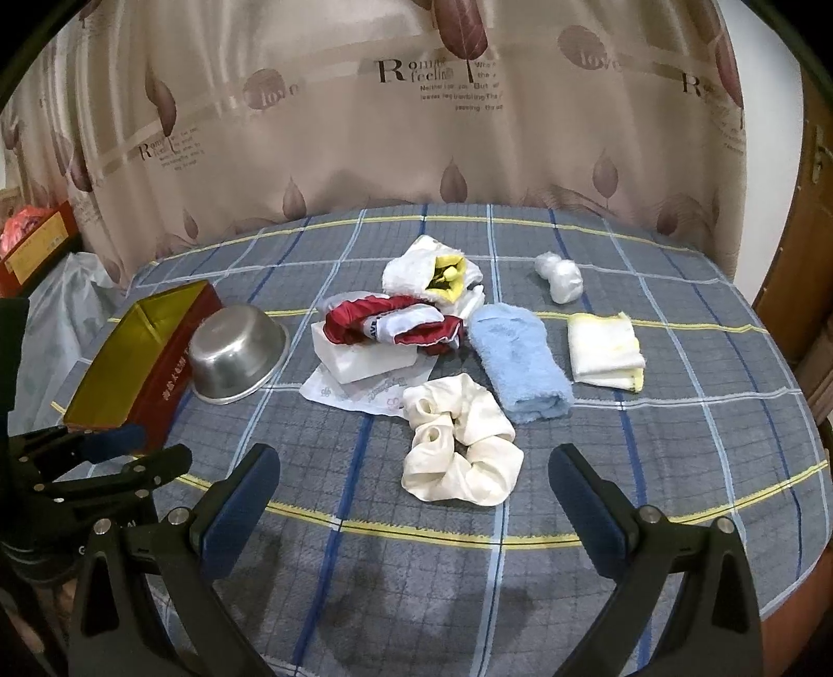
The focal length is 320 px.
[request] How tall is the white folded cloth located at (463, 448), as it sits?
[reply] Around 3.3 cm
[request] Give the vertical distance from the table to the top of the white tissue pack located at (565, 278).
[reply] Around 3.5 cm
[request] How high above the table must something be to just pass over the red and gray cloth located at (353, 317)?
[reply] Around 7.7 cm
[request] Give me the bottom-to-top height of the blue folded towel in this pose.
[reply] Around 3.4 cm
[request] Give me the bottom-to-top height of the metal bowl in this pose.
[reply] Around 3.8 cm
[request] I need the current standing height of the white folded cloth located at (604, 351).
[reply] Around 2.8 cm
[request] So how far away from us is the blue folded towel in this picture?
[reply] Around 25.2 cm
